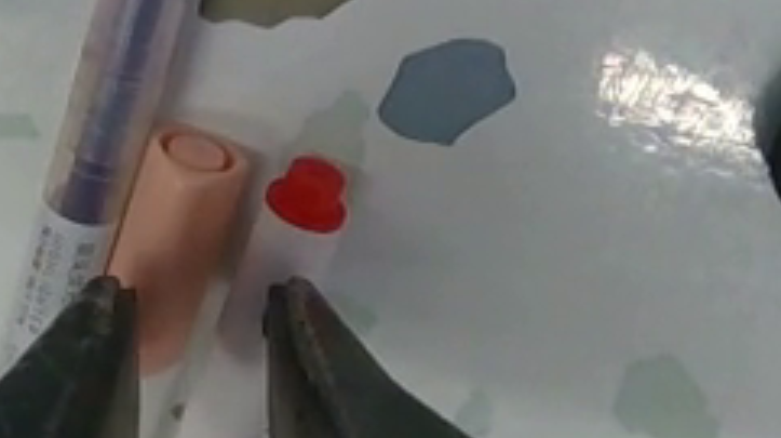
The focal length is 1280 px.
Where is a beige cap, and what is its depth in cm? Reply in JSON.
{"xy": [196, 170], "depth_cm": 14.5}
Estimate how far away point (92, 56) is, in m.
0.150
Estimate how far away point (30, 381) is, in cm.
10.6
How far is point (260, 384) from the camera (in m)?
0.165
